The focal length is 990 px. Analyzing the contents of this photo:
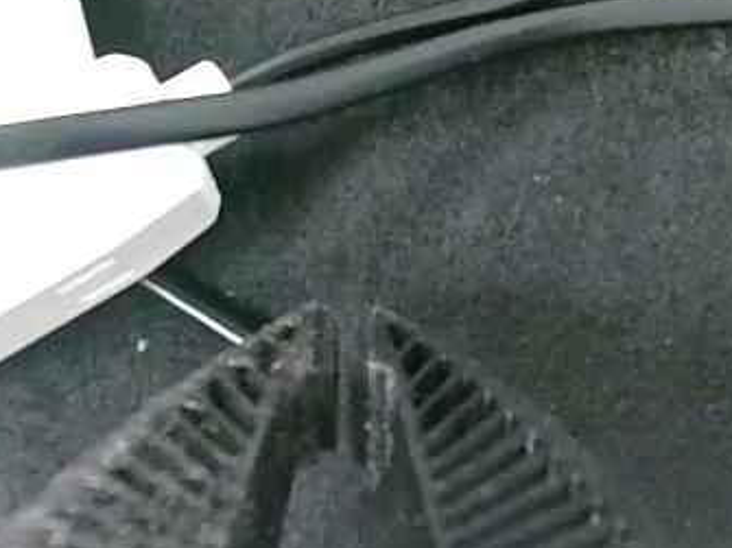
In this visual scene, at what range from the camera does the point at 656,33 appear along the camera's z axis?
0.445 feet

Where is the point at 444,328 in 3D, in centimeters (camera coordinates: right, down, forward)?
(1.1, 0.8, 13.9)

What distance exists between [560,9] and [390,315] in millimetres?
48

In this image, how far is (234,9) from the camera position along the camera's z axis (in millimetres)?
140

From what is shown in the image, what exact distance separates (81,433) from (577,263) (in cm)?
7.2

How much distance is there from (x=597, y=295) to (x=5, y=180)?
78 millimetres

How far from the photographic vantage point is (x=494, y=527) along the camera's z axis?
9.3 centimetres

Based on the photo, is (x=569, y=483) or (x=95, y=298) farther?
(x=95, y=298)

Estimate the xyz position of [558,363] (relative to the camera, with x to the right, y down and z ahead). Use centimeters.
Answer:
(2.7, 1.2, 13.8)

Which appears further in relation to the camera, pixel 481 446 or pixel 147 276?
pixel 147 276

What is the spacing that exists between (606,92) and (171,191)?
6.2cm

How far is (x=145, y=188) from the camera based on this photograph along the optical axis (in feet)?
0.370

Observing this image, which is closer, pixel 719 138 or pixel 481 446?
pixel 481 446

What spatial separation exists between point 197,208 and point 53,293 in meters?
0.019

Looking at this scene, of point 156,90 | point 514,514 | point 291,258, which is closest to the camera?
point 514,514

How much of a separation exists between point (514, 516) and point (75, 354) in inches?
2.82

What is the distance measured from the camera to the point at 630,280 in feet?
0.448

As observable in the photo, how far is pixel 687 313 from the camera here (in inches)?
5.35

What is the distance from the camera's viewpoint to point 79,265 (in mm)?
114

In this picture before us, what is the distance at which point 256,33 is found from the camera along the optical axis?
140 millimetres

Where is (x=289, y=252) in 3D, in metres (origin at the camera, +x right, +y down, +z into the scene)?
(-0.011, -0.003, 0.140)

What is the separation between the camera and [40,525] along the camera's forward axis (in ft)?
0.307

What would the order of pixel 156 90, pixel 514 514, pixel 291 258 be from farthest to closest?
pixel 291 258, pixel 156 90, pixel 514 514
